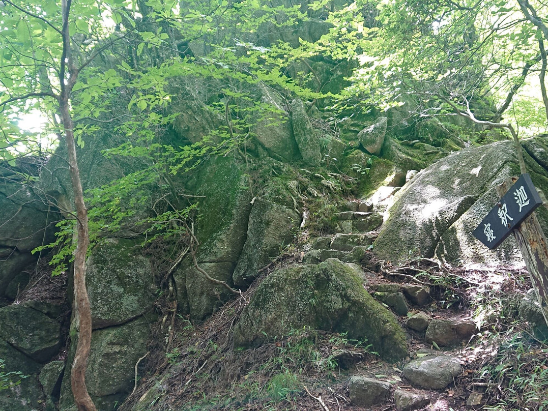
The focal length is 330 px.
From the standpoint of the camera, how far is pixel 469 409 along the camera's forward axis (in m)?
3.00

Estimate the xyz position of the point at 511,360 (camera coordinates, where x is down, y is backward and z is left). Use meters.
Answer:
(1.47, -3.14, -2.24)

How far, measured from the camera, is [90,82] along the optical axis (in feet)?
13.5

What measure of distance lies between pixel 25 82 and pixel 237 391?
18.7 ft

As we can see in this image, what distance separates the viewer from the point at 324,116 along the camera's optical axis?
9993 millimetres

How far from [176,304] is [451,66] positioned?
653 cm

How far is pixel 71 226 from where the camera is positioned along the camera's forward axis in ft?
19.5

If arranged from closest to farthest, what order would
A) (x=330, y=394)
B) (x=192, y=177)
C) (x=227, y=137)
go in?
(x=330, y=394) → (x=227, y=137) → (x=192, y=177)

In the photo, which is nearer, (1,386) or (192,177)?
(1,386)

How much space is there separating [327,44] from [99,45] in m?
4.83

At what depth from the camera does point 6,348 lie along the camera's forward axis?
20.5 feet

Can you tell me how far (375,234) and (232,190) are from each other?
325cm

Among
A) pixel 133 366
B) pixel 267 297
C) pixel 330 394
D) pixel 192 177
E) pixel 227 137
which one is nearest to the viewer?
pixel 330 394

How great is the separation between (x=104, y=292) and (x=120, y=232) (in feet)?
4.55

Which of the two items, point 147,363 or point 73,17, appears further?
point 147,363

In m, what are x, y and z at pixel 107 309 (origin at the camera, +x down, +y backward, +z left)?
(1.93, -6.20, 3.11)

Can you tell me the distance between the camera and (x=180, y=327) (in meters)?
6.23

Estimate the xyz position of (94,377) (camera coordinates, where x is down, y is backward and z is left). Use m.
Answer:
(2.88, -5.57, 3.00)

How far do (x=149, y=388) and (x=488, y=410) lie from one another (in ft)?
15.3

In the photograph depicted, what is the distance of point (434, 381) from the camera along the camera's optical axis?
3306 millimetres

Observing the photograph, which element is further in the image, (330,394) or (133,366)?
(133,366)

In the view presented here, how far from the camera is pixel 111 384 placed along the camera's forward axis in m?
5.61

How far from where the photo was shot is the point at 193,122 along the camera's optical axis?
8.44 metres
